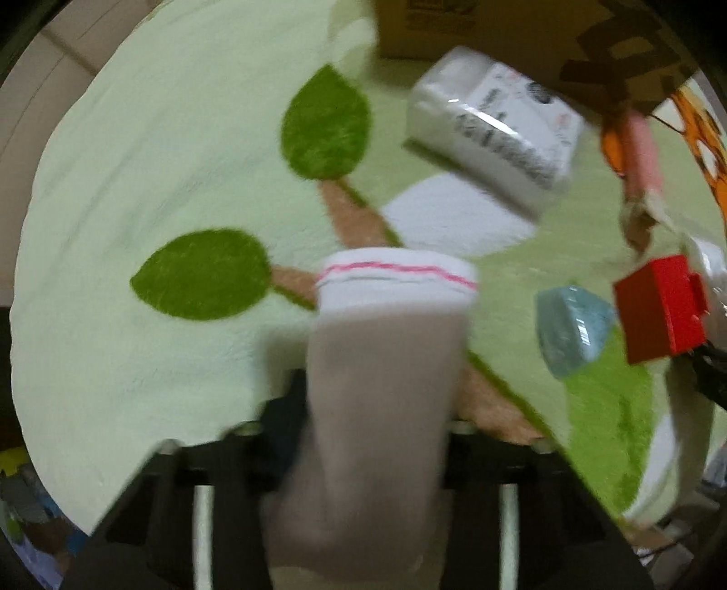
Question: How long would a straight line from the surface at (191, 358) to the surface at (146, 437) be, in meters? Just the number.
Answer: 0.077

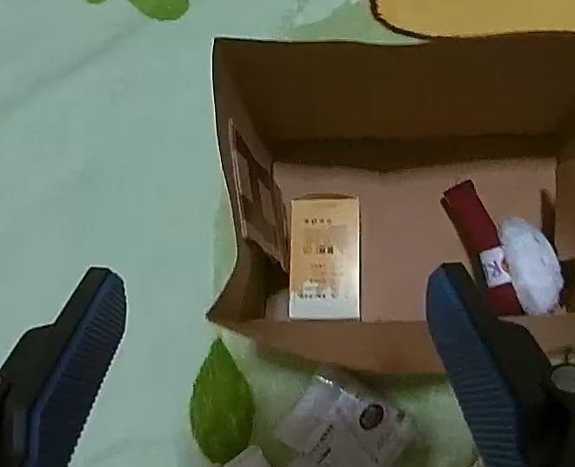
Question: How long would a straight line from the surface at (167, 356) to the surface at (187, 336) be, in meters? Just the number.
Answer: 0.022

